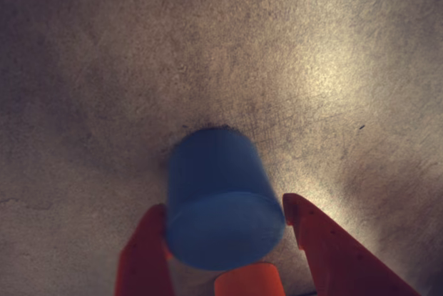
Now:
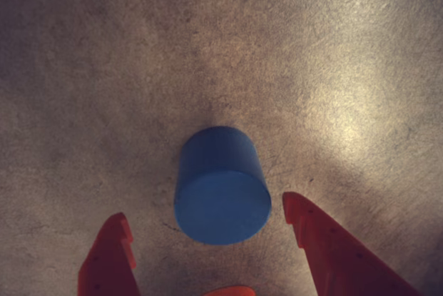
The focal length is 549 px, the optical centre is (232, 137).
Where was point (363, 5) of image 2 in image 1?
out of view
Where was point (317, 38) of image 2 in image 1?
out of view
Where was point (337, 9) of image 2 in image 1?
out of view
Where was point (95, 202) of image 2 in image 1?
[83, 162]
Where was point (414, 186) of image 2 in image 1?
out of view
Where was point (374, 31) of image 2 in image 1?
out of view
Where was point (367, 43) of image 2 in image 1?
out of view
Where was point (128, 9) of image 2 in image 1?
out of view
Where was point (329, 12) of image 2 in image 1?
out of view
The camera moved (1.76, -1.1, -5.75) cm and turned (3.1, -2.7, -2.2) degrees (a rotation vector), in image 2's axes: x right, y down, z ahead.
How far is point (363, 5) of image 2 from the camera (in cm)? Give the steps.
Match in image 1: out of view, so can't triangulate
Depth by eye ≈ 15.6 cm
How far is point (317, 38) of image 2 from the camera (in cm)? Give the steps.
Match in image 1: out of view, so can't triangulate
Depth by eye ≈ 16.1 cm
